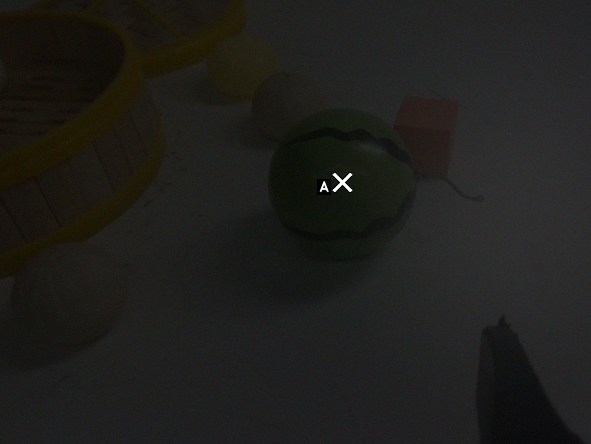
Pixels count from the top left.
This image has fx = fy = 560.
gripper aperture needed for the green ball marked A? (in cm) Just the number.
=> 7
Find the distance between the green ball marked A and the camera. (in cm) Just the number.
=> 25
